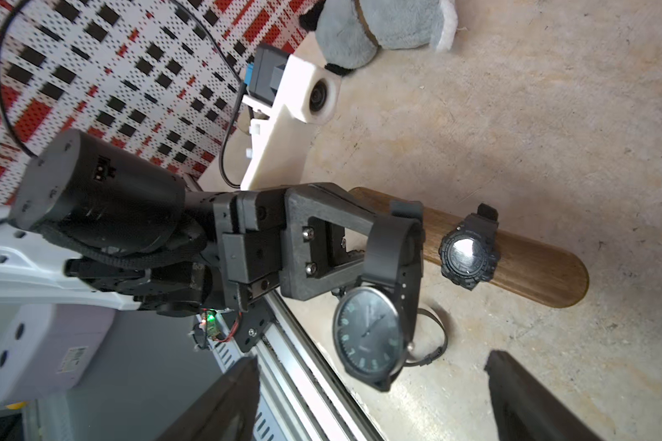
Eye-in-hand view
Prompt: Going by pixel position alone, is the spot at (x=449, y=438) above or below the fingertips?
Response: below

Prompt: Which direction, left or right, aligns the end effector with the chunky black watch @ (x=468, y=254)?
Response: right

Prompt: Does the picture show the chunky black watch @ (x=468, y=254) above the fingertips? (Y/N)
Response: Y

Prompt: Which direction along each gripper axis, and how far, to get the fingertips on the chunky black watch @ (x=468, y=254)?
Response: right: 9.0 centimeters, down: 5.7 centimeters, forward: 15.7 centimeters

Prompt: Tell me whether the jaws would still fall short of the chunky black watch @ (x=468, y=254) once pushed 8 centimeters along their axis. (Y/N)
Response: Y

